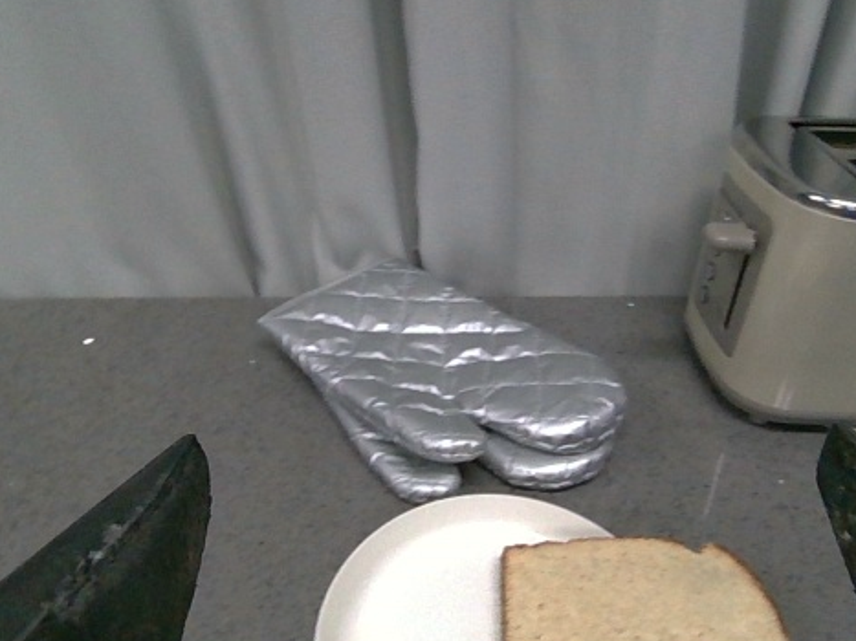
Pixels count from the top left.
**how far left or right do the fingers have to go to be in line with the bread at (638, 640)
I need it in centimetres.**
9.2 centimetres right.

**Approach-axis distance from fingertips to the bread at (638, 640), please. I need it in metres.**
0.158 metres.

